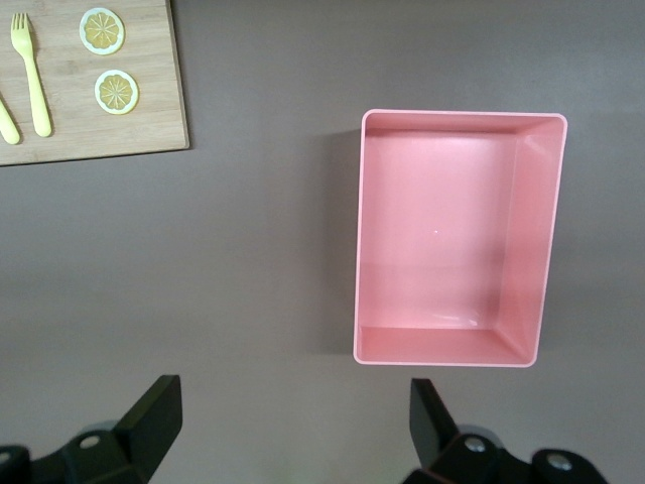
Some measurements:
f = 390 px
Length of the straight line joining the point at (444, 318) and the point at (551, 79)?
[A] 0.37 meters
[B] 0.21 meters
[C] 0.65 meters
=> [A] 0.37 meters
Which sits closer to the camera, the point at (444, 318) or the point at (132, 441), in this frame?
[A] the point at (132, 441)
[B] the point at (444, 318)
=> [A] the point at (132, 441)
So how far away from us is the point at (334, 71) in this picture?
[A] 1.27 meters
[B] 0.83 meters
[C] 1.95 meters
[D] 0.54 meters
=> [D] 0.54 meters
